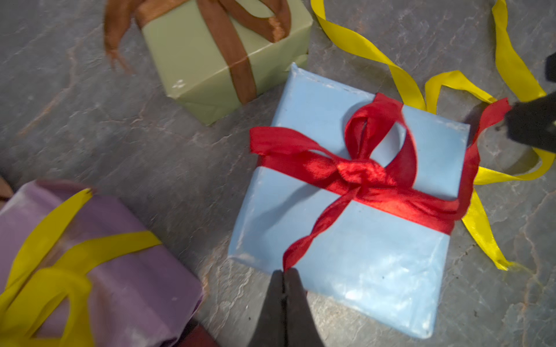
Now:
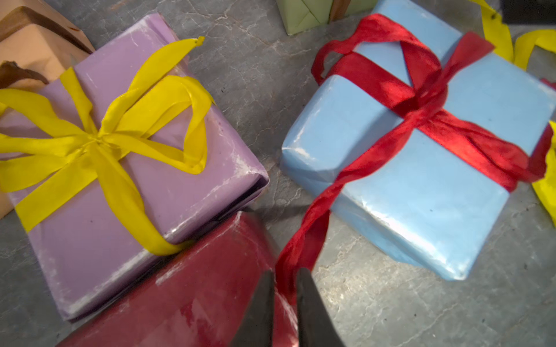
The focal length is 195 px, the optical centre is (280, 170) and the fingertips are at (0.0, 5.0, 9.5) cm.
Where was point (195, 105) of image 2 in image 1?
[72, 297]
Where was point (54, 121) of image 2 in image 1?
out of view
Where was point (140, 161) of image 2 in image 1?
out of view
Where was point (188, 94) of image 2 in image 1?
[65, 285]
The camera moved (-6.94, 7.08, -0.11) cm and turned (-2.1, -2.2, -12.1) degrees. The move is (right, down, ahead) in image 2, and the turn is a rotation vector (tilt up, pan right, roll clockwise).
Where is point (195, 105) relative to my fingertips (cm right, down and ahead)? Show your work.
In image 1: (72, 297)
Lens distortion: small, but non-square pixels can throw off triangulation
Depth by eye ≈ 11.2 cm
Right of the camera ≈ -4.9 cm
Down from the camera ≈ -3.5 cm
From the fingertips = (right, down, depth) − fingertips = (-4.9, -3.5, 11.2) − (0.0, 5.0, 9.5) = (-4.9, -8.5, 1.7) cm
Between the fingers? no
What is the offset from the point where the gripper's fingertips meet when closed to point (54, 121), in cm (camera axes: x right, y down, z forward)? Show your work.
In image 1: out of view, so can't triangulate
Depth by eye ≈ 11.4 cm
Right of the camera ≈ -13.2 cm
Down from the camera ≈ -2.7 cm
From the fingertips = (right, down, depth) − fingertips = (-13.2, -2.7, 11.4) − (0.0, 5.0, 9.5) = (-13.2, -7.7, 1.9) cm
Between the fingers? no
